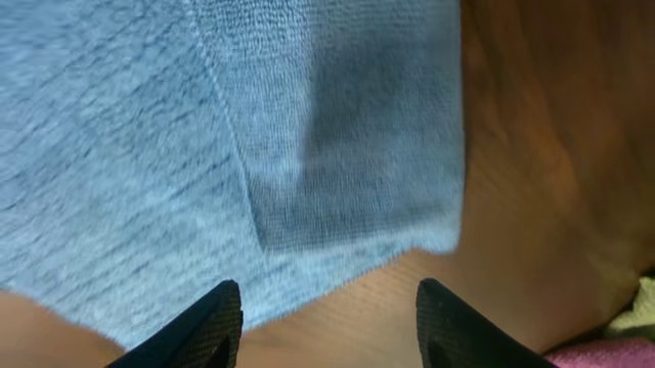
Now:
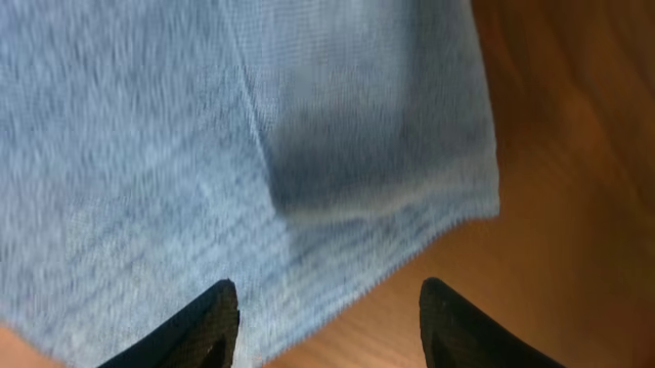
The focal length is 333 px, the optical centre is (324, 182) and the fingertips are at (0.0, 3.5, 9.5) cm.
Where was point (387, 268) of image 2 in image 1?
[355, 274]
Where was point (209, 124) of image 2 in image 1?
[202, 175]
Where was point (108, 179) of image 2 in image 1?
[115, 214]
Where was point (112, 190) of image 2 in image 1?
[118, 222]
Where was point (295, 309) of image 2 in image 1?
[274, 299]
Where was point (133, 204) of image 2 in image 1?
[137, 231]
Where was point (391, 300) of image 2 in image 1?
[357, 291]
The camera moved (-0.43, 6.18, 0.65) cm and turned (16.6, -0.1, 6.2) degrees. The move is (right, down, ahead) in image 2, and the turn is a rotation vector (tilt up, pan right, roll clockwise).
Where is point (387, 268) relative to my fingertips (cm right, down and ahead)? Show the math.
Match in image 1: (355, 274)
Lens distortion: small
Corrected for the turn = (355, 274) rotated by (-16.6, 0.1, -6.2) degrees = (377, 385)
Parallax in y = 385 - 268 = 117 px
Pixels from centre = 385 - 182 = 203 px
Depth = (focal length · move down - pixels from centre · move ahead) / parallax = (333 · 6.18 - 203 · 0.65) / 117 = (2057.94 - 131.95) / 117 = 1925.99 / 117 = 16.5 cm
Right of the camera = (x - centre x) · depth / focal length = (387 - 324) · 16.5 / 333 = 3.1 cm
Down from the camera = (y - centre y) · depth / focal length = (268 - 182) · 16.5 / 333 = 4.3 cm
Offset = (right, down, depth) - fingertips = (3.1, 4.3, 16.5) - (0.0, 3.5, 9.5) = (3.1, 0.8, 7.0) cm
Between the fingers? no
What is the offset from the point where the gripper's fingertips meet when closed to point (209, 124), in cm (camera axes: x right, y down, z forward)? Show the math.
Match in image 1: (202, 175)
Lens distortion: small
Corrected for the turn = (202, 175) rotated by (-16.6, 0.1, -6.2) degrees = (203, 288)
Parallax in y = 288 - 124 = 164 px
Pixels from centre = 288 - 182 = 106 px
Depth = (focal length · move down - pixels from centre · move ahead) / parallax = (333 · 6.18 - 106 · 0.65) / 164 = (2057.94 - 68.9) / 164 = 1989.04 / 164 = 12.1 cm
Right of the camera = (x - centre x) · depth / focal length = (209 - 324) · 12.1 / 333 = -4.2 cm
Down from the camera = (y - centre y) · depth / focal length = (124 - 182) · 12.1 / 333 = -2.1 cm
Offset = (right, down, depth) - fingertips = (-4.2, -2.1, 12.1) - (0.0, 3.5, 9.5) = (-4.2, -5.6, 2.6) cm
Between the fingers? no
